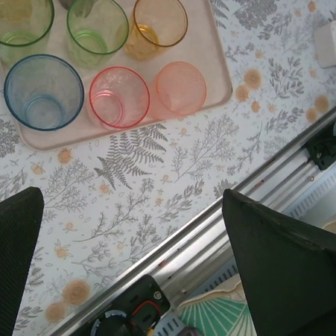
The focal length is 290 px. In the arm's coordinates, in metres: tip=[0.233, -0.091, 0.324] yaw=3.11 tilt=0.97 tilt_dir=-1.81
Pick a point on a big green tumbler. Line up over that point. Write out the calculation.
Big green tumbler: at (12, 10)
Spot straight below the gripper: (74, 182)
Gap right in the image ~ -0.090 m
Gap up in the image ~ 0.220 m
Image right, in the arm's axes = (cos(yaw), sin(yaw)) = (cos(3.11), sin(3.11)) = (-1.000, 0.032)
Image up, in the arm's axes = (-sin(yaw), cos(yaw)) = (-0.032, -1.000)
Move = gap right * image right + gap up * image up = -0.090 * (-1.000, 0.032) + 0.220 * (-0.032, -1.000) = (0.083, -0.223) m
Goal = tip + move = (0.233, -0.091) + (0.083, -0.223) = (0.316, -0.314) m
Distance to move = sqrt(0.083**2 + (-0.223)**2) = 0.238 m
Lined up before moving (within 0.02 m)? 0.238 >= 0.02, so no
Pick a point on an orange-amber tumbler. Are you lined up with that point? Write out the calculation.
Orange-amber tumbler: at (159, 19)
Spot straight below the gripper: (74, 182)
Gap right in the image ~ 0.134 m
Gap up in the image ~ 0.272 m
Image right, in the arm's axes = (cos(yaw), sin(yaw)) = (cos(3.11), sin(3.11)) = (-1.000, 0.032)
Image up, in the arm's axes = (-sin(yaw), cos(yaw)) = (-0.032, -1.000)
Move = gap right * image right + gap up * image up = 0.134 * (-1.000, 0.032) + 0.272 * (-0.032, -1.000) = (-0.143, -0.268) m
Goal = tip + move = (0.233, -0.091) + (-0.143, -0.268) = (0.090, -0.359) m
Distance to move = sqrt((-0.143)**2 + (-0.268)**2) = 0.304 m
Lined up (within 0.02 m)? 0.304 >= 0.02, so no
